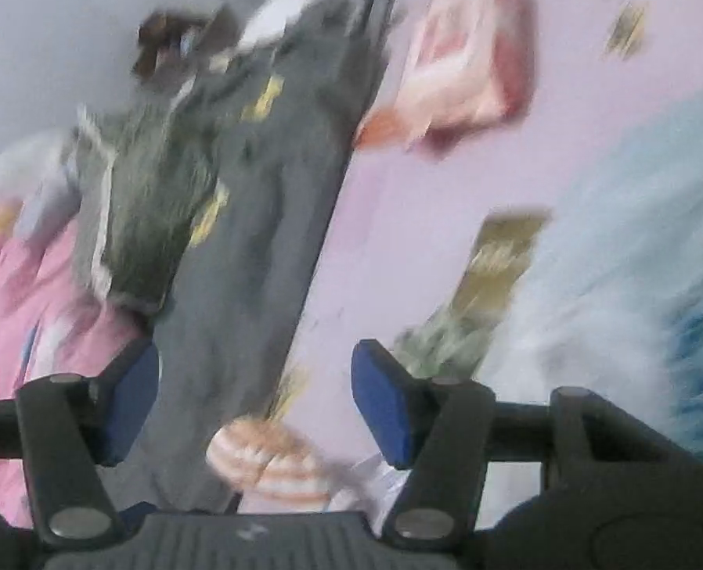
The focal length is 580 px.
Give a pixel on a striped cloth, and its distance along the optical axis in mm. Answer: (268, 458), 389mm
